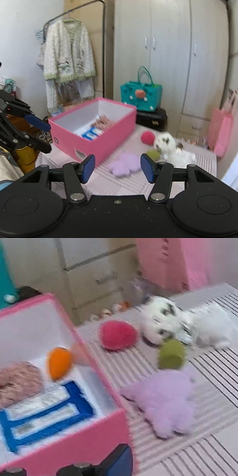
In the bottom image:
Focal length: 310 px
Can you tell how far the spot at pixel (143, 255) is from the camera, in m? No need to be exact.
Roughly 1.14 m
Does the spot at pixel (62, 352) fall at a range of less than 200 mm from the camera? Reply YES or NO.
NO
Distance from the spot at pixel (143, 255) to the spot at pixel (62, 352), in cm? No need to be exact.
Roughly 78 cm
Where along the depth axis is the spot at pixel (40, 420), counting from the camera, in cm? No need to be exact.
Roughly 40 cm
